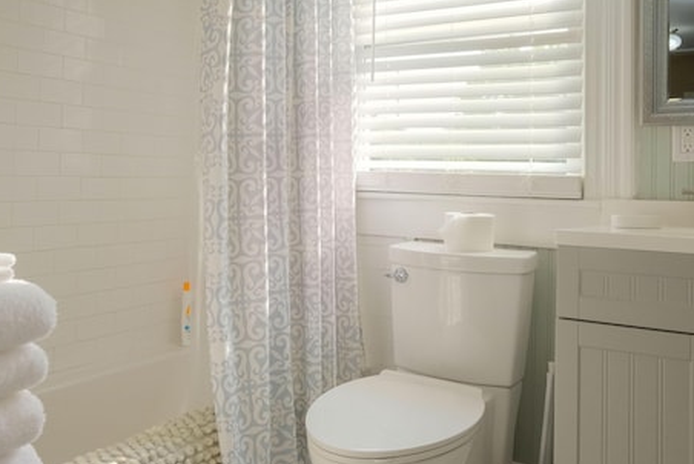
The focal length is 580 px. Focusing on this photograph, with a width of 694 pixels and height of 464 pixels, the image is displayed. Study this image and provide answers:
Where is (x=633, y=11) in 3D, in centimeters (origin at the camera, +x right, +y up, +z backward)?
(91, 70, -178)

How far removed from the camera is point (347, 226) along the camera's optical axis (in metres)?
2.17

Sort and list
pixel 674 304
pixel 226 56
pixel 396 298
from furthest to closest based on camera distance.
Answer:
pixel 396 298 > pixel 226 56 > pixel 674 304

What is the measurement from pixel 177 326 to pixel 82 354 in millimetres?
421

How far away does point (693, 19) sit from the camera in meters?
1.70

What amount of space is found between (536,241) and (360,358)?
768mm

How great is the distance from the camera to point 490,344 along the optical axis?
1.76m

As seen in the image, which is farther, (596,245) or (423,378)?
(423,378)

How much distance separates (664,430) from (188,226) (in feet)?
6.69

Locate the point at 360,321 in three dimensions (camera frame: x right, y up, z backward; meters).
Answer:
(0.05, -0.34, -2.23)

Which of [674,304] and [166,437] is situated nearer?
[674,304]

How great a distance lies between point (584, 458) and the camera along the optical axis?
141 centimetres

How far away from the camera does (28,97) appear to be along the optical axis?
6.88ft

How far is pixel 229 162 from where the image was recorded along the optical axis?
5.53ft

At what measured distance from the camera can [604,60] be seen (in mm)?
1830

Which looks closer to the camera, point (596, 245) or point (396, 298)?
point (596, 245)

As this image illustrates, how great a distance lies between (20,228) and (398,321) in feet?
4.50

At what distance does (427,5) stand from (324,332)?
1.30m

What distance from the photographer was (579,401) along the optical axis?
4.65 feet

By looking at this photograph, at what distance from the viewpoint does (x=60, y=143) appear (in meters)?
2.20

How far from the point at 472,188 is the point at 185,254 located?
134 cm

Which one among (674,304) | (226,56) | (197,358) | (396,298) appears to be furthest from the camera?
(197,358)

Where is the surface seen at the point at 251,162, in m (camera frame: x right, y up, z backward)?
(-0.28, 0.20, -1.70)
